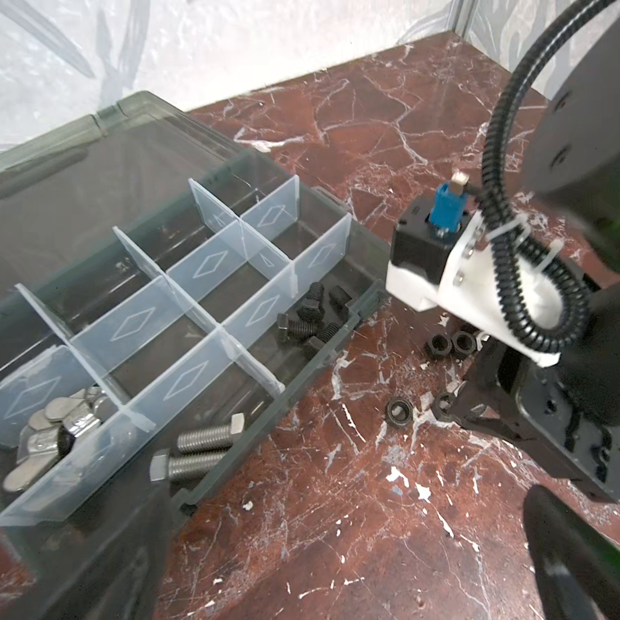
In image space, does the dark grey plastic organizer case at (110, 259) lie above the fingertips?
yes

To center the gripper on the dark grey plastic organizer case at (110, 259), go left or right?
left

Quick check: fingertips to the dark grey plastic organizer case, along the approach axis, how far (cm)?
21.9

